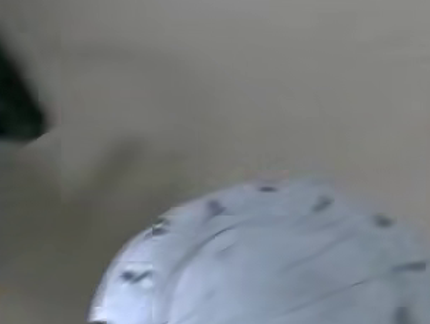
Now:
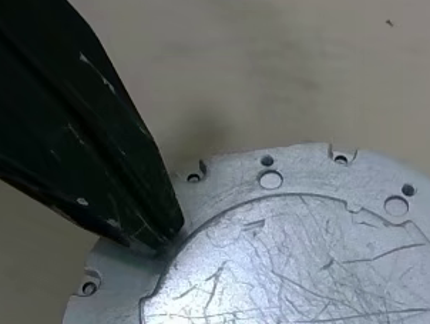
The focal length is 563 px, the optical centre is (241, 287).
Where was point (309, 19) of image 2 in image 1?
[269, 110]
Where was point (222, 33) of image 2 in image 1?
[205, 133]
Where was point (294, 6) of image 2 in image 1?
[255, 104]
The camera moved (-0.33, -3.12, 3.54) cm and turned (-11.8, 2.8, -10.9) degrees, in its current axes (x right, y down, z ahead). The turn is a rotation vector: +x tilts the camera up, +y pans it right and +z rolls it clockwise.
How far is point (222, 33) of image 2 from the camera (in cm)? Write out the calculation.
Match in image 1: (205, 133)
Lens distortion: small
Without the rotation = (205, 133) rotated by (11.8, -2.8, 10.9) degrees = (217, -8)
Disparity in y = -8 - 33 = -41 px
Pixels from centre = -8 - 287 = -295 px
Depth = (focal length * move down - pixels from centre * move ahead) / disparity = (563 * (-3.12) - (-295) * 3.54) / (-41) = (-1756.56 - (-1044.3)) / (-41) = -712.26 / (-41) = 17.4 cm
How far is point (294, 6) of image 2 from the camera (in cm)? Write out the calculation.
Match in image 1: (255, 104)
Lens distortion: small
Without the rotation = (255, 104) rotated by (11.8, -2.8, 10.9) degrees = (277, -30)
Disparity in y = -30 - 6 = -36 px
Pixels from centre = -30 - 287 = -317 px
Depth = (focal length * move down - pixels from centre * move ahead) / disparity = (563 * (-3.12) - (-317) * 3.54) / (-36) = (-1756.56 - (-1122.18)) / (-36) = -634.38 / (-36) = 17.6 cm
